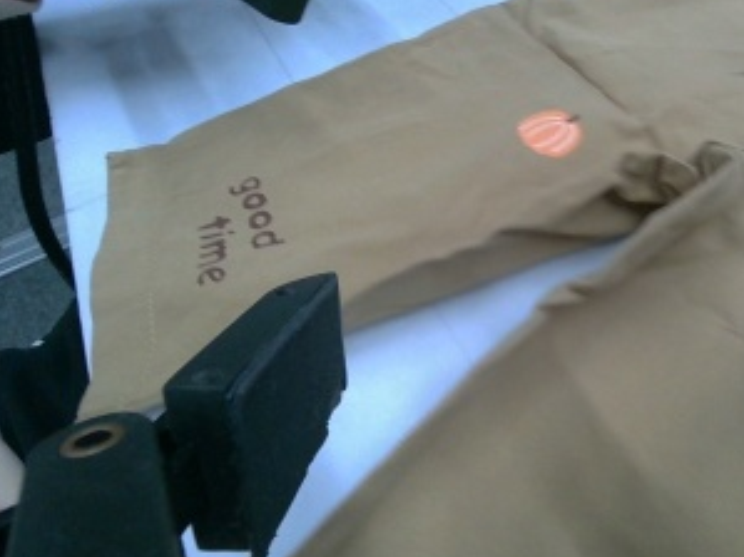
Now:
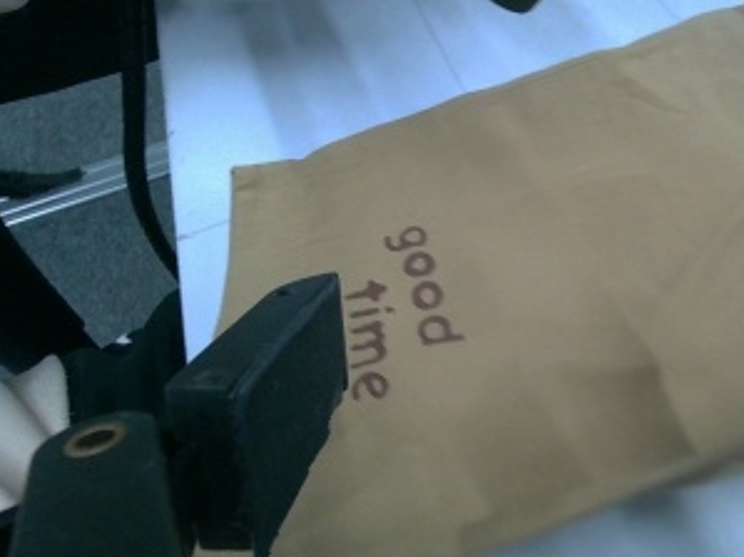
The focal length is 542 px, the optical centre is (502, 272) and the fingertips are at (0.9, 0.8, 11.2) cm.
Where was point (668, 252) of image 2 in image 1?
[432, 167]
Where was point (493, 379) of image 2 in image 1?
[305, 262]
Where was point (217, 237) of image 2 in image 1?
[98, 206]
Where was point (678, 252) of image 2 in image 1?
[439, 167]
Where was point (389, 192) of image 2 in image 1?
[231, 158]
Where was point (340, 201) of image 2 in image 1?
[194, 168]
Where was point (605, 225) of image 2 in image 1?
[391, 157]
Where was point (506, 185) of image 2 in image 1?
[320, 141]
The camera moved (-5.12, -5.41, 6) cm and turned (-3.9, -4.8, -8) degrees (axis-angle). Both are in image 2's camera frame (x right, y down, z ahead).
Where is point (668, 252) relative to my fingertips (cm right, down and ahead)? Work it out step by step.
In image 1: (432, 167)
Lens distortion: small
Corrected for the turn = (432, 167) rotated by (3.9, 4.8, 8) degrees = (495, 123)
Parallax in x = 495 − 668 = -173 px
Pixels from centre = 495 − 502 = -7 px
Depth = (focal length × move right − pixels from centre × move ahead) ÷ parallax = (542 × (-5.12) − (-7) × 6) ÷ (-173) = (-2775.04 − (-42)) ÷ (-173) = -2733.04 ÷ (-173) = 15.8 cm
Right of the camera = (x − centre x) × depth ÷ focal length = (668 − 502) × 15.8 ÷ 542 = 4.8 cm
Down from the camera = (y − centre y) × depth ÷ focal length = (252 − 272) × 15.8 ÷ 542 = -0.6 cm
From the fingertips = (right, down, depth) − fingertips = (4.8, -0.6, 15.8) − (0.9, 0.8, 11.2) = (3.9, -1.4, 4.6) cm
Between the fingers? no
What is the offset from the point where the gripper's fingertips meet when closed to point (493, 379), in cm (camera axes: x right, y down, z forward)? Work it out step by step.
In image 1: (305, 262)
Lens distortion: small
Corrected for the turn = (305, 262) rotated by (3.9, 4.8, 8) degrees = (360, 202)
Parallax in y = 202 − 379 = -177 px
Pixels from centre = 202 − 272 = -70 px
Depth = (focal length × move down − pixels from centre × move ahead) ÷ parallax = (542 × (-5.41) − (-70) × 6) ÷ (-177) = (-2932.22 − (-420)) ÷ (-177) = -2512.22 ÷ (-177) = 14.2 cm
Right of the camera = (x − centre x) × depth ÷ focal length = (493 − 502) × 14.2 ÷ 542 = -0.2 cm
Down from the camera = (y − centre y) × depth ÷ focal length = (379 − 272) × 14.2 ÷ 542 = 2.8 cm
From the fingertips = (right, down, depth) − fingertips = (-0.2, 2.8, 14.2) − (0.9, 0.8, 11.2) = (-1.1, 2.0, 3.0) cm
Between the fingers? no
